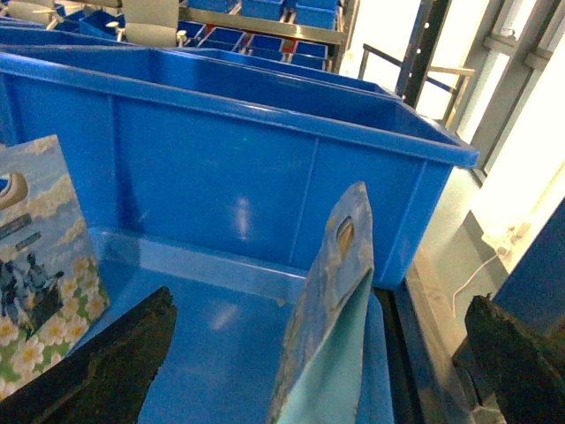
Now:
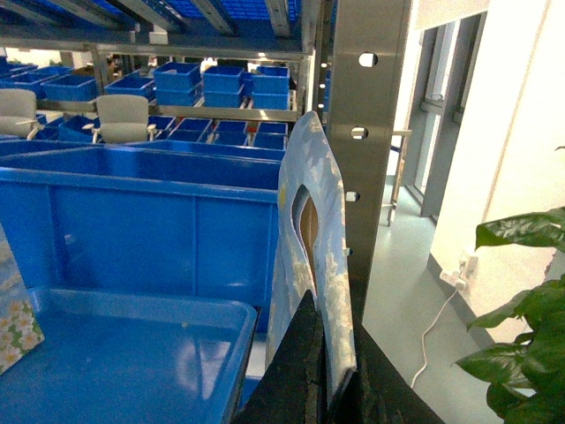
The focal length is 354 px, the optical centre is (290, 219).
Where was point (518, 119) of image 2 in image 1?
out of view
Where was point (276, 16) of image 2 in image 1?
out of view
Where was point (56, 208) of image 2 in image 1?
[123, 127]
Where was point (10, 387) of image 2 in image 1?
hidden
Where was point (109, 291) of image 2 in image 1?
[183, 242]
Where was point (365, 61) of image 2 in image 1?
out of view
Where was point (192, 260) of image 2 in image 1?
[300, 218]
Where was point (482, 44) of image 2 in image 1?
out of view
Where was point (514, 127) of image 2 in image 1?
out of view
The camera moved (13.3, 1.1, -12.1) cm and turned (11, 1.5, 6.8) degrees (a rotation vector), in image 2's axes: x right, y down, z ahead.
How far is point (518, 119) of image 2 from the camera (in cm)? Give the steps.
Match in image 1: out of view, so can't triangulate
Depth ~ 134.2 cm
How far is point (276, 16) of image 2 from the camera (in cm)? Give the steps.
Match in image 1: out of view, so can't triangulate
Depth ~ 76.3 cm
